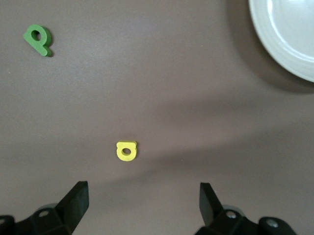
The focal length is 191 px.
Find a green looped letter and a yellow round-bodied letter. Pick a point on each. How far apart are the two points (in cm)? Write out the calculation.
Green looped letter: at (38, 39), depth ≈ 21.9 cm
Yellow round-bodied letter: at (126, 150), depth ≈ 24.2 cm
Gap across the image ≈ 16.6 cm
Depth gap = 24.2 - 21.9 = 2.3 cm
Straight-line distance = √(gap across the image² + depth gap²) = √(16.6² + 2.3²) = 16.8 cm
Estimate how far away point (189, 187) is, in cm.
24.8
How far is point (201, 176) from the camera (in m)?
0.244
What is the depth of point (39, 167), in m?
0.255
